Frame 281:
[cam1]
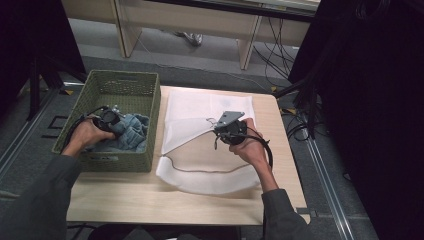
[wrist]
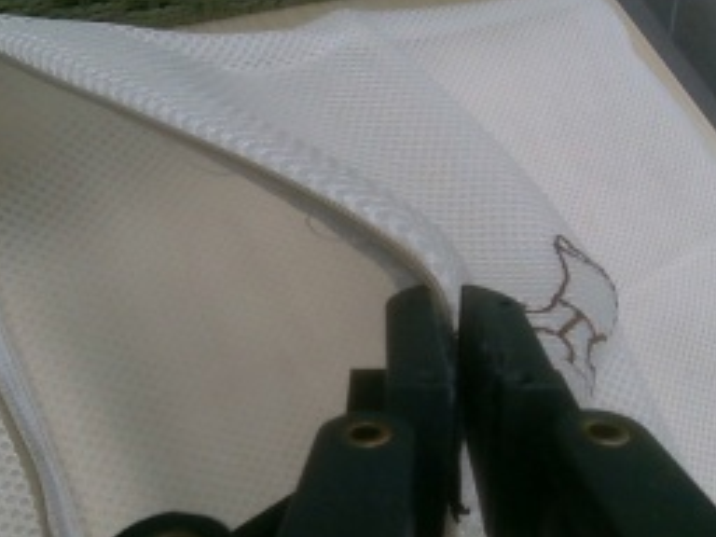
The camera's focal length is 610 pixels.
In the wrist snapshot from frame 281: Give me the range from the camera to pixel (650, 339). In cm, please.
29.7

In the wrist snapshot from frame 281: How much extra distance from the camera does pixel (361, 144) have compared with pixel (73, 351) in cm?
7.3

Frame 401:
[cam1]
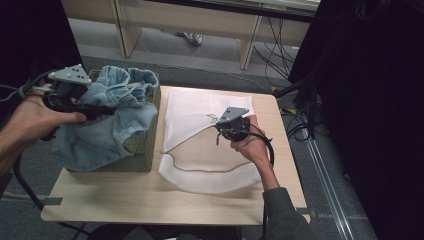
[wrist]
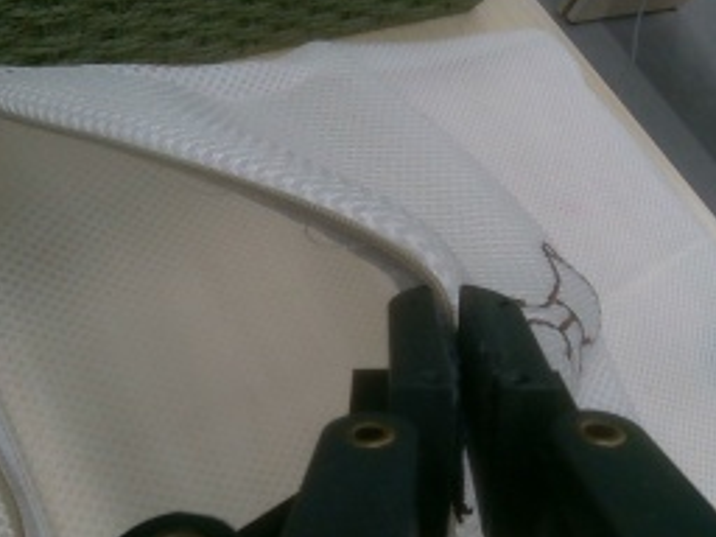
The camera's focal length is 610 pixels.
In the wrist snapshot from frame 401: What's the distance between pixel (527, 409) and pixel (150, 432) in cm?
18.7

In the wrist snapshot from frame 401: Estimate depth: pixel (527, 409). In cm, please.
7.3

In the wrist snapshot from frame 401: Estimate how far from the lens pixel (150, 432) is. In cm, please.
22.6

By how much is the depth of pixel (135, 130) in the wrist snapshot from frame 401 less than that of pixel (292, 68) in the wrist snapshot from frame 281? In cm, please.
15.8

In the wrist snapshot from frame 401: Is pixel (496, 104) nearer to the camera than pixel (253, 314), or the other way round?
pixel (253, 314)

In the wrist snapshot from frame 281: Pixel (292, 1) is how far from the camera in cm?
31.2

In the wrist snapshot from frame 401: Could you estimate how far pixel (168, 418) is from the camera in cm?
23.0

